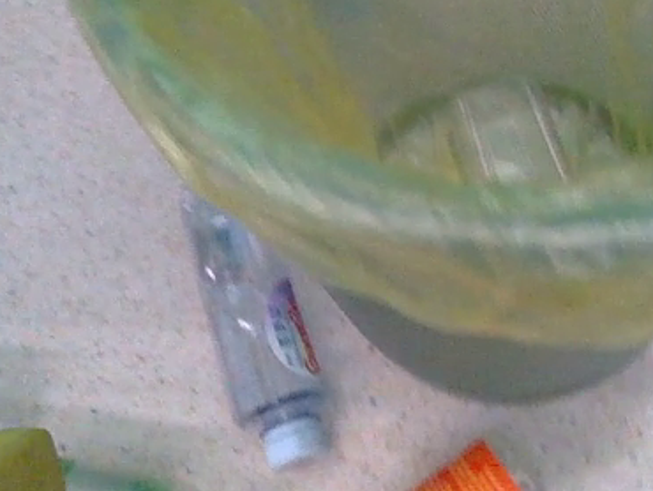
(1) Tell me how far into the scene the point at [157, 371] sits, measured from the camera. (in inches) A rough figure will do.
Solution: 17
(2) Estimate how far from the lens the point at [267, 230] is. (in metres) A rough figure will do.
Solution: 0.16
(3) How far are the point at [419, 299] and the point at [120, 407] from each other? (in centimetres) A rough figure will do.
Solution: 32
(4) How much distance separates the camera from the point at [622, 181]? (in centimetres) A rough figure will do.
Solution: 13
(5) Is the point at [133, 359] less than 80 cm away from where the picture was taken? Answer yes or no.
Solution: Yes
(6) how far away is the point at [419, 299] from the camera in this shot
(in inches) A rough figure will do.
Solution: 6
